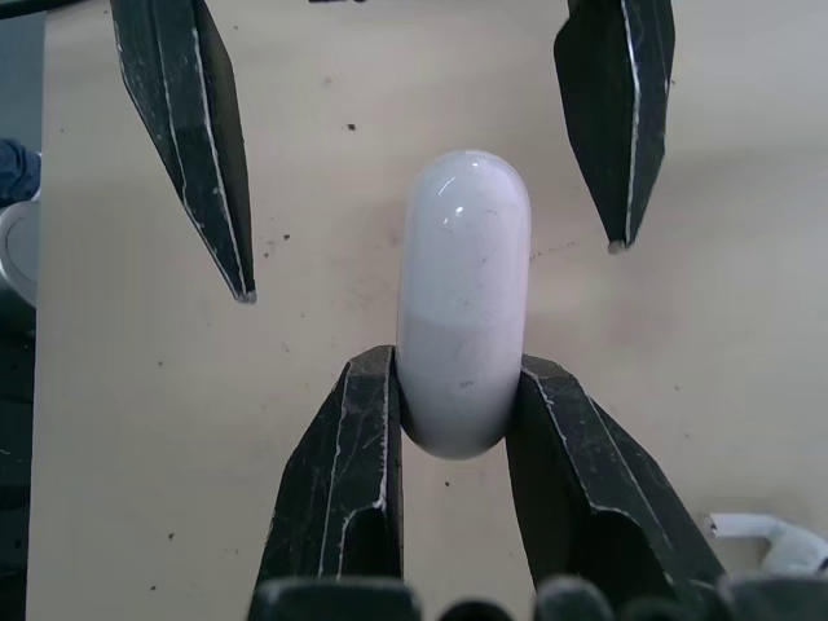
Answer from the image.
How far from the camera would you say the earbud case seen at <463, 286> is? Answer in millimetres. about 75mm
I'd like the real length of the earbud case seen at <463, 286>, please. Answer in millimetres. about 50mm
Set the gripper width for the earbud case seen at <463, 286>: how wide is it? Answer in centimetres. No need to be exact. about 2cm
